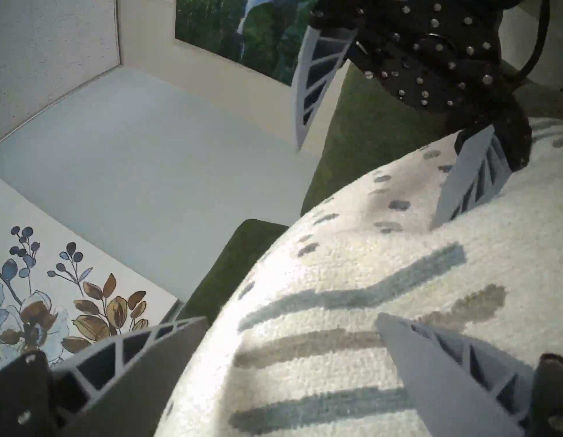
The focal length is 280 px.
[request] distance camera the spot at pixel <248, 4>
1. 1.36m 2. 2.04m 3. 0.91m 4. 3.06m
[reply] 1
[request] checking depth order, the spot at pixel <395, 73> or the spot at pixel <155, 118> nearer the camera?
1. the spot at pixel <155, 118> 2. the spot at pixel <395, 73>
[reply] 2
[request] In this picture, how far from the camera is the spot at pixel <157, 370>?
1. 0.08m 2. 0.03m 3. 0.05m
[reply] 1
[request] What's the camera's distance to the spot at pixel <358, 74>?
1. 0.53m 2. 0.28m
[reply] 1
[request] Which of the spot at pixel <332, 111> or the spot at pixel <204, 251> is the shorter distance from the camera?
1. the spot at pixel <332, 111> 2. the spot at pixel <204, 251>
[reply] 2
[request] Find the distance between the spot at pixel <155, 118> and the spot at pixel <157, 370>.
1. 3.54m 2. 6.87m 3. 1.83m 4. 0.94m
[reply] 3
